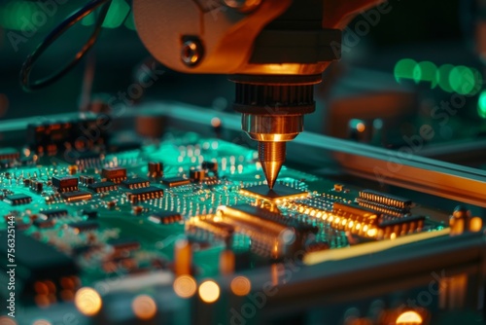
1. Could you estimate how far the spot at pixel 340,162 is from the camera?
38.4 centimeters
2. Which is closer to the camera if you compare the machine nozzle near 273,114 and the spot at pixel 303,142?
the machine nozzle near 273,114
3. What's the depth to the integrated circuit chip near 273,193?
33.9 centimeters
4. Please estimate how far the spot at pixel 470,270 lies from the integrated circuit chip near 273,193.
6.9 centimeters
5. quick q: the surface mount component near 267,230 under 10 centimeters from the cam?
nope
